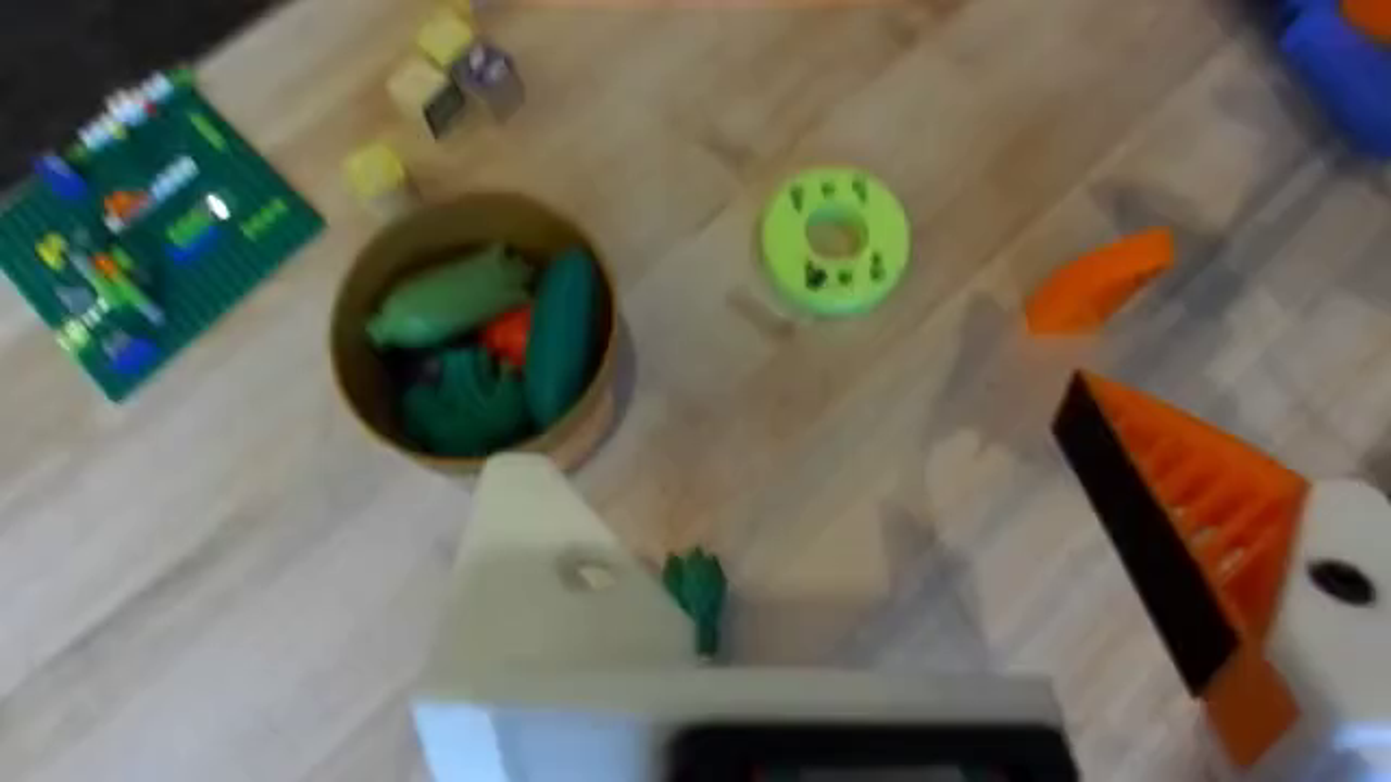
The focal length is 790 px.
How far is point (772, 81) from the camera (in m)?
0.548
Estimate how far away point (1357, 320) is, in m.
0.487
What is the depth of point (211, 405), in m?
0.473
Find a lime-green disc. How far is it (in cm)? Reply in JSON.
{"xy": [833, 218], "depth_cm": 49.3}
